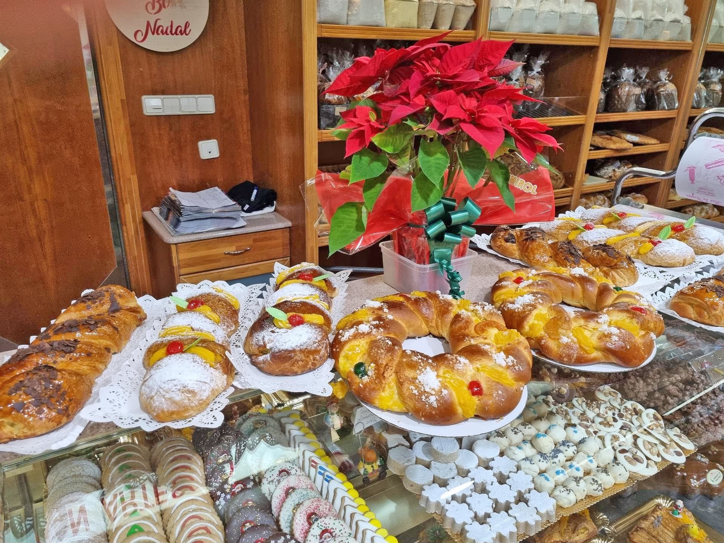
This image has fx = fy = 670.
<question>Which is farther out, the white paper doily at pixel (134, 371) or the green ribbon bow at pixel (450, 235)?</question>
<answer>The farther one is the green ribbon bow.</answer>
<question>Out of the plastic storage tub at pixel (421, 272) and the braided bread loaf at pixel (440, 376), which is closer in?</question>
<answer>The braided bread loaf is closest.</answer>
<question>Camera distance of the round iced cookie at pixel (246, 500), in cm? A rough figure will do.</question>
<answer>Depth: 97 cm.</answer>
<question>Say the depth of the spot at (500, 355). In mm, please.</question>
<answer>Depth: 954 mm.</answer>
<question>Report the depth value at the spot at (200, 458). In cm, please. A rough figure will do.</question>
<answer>99 cm.</answer>
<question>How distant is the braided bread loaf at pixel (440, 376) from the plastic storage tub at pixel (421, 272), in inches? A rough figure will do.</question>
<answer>I get 12 in.</answer>
